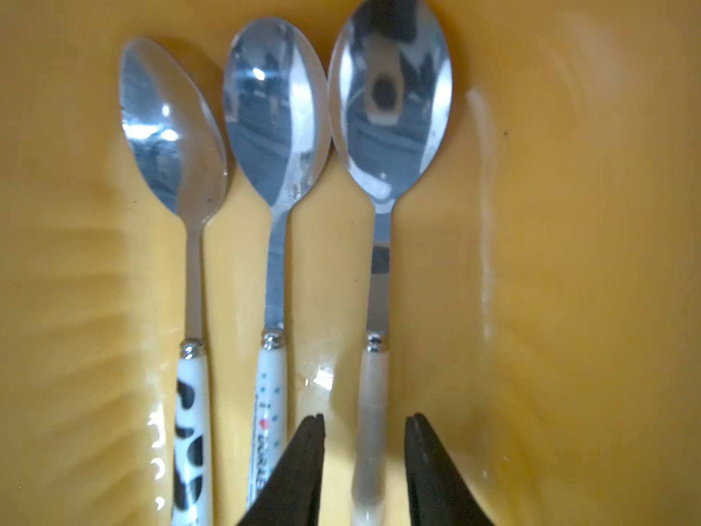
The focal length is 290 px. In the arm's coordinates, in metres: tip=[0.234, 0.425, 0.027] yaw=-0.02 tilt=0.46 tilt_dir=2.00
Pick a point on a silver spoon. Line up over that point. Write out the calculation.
Silver spoon: pixel (391, 61)
Where the gripper would land: (367, 424)
Error right in the picture ≈ 0.008 m
Error up in the picture ≈ 0.102 m
Picture right, in the arm's axes = (cos(yaw), sin(yaw)) = (cos(-0.02), sin(-0.02)) = (1.000, -0.020)
Picture up, in the arm's axes = (-sin(yaw), cos(yaw)) = (0.020, 1.000)
Move = error right · picture right + error up · picture up = 0.008 · (1.000, -0.020) + 0.102 · (0.020, 1.000) = (0.010, 0.102) m
Target = tip + move = (0.234, 0.425) + (0.010, 0.102) = (0.244, 0.527) m
Distance to move = √(0.010² + 0.102²) = 0.102 m
Lined up before the move (within 0.02 m)? 0.102 ≥ 0.02, so no
